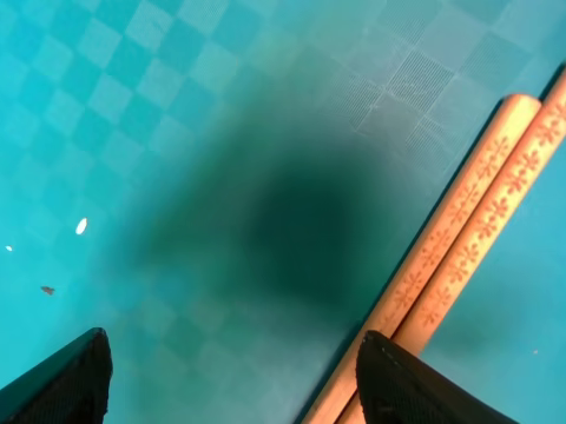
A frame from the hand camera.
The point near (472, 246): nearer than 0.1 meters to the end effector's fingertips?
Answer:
Yes
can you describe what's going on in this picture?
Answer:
it's a close-up looking down at a teal surface with a faint checkered pattern and a dark shadow across the middle. two long orange sticks with a printed design lie side by side on the right, running diagonally. two dark gripper fingers poke in from the bottom edge.
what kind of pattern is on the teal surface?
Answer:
a faint checkered pattern
